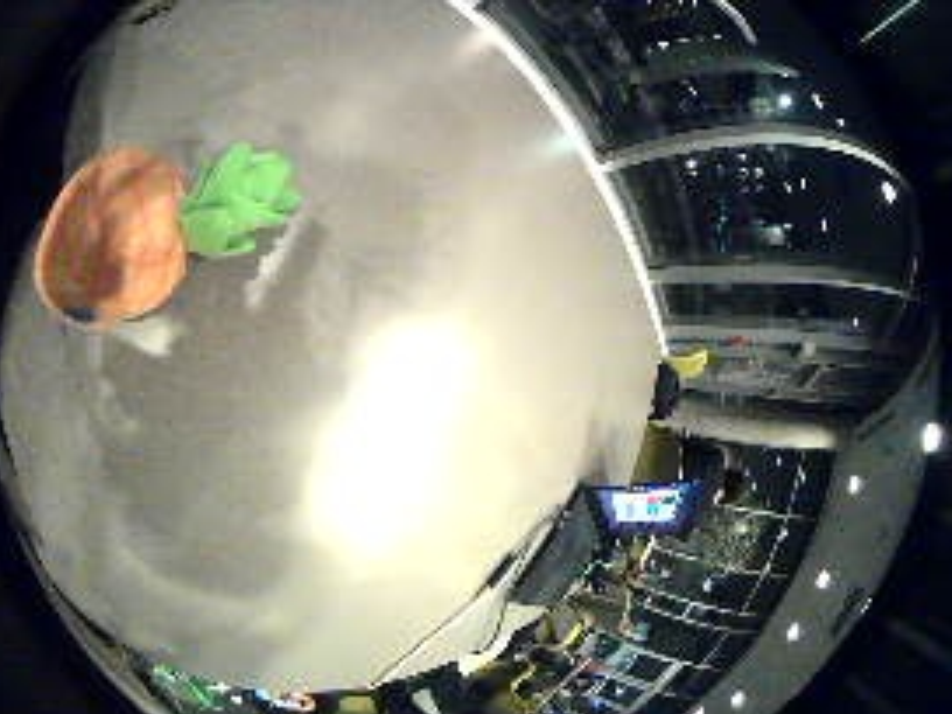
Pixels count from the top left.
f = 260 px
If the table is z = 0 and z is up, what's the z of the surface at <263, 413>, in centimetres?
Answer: 0.0 centimeters
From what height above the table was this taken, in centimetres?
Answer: 18.8 centimeters
